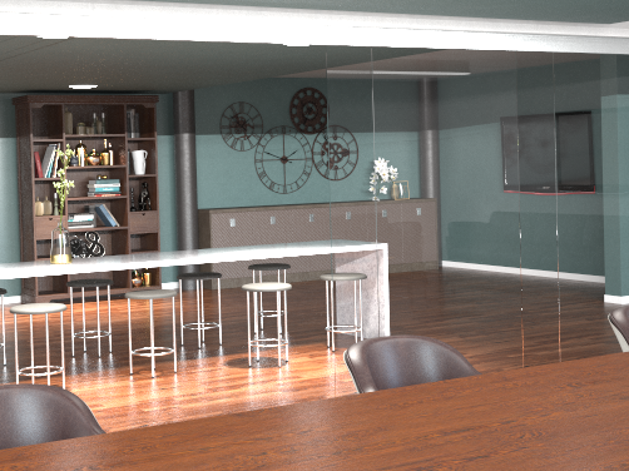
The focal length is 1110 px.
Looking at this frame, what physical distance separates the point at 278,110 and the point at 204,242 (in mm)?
1785

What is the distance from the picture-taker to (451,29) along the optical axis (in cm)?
586

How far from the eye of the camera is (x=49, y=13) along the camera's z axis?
469 centimetres

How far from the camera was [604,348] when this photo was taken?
264 inches

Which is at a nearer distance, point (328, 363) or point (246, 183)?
point (328, 363)

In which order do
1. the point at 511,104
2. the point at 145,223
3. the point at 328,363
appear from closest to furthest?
the point at 511,104, the point at 328,363, the point at 145,223

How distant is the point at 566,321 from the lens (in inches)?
257

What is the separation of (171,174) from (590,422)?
9.31m

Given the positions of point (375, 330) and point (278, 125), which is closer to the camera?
point (375, 330)

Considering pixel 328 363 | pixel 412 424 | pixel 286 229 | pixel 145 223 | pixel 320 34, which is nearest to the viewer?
pixel 412 424

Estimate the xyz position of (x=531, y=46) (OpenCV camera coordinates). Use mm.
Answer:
(1214, -1058, 6265)

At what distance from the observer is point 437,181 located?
19.6ft

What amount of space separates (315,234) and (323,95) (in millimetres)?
1630

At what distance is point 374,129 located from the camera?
18.8ft

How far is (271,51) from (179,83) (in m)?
2.77

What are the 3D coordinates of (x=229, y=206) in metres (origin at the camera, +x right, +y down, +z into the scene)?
(-0.91, -0.32, 11.92)

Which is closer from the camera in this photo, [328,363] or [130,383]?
[130,383]

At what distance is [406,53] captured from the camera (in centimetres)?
581

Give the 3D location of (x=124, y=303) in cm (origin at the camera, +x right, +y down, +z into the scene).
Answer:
(-179, 64, 1041)

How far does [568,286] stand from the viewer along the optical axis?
651 cm

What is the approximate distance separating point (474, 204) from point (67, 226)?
17.6 ft

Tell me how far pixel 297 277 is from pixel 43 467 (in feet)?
32.0

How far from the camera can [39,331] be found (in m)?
8.79
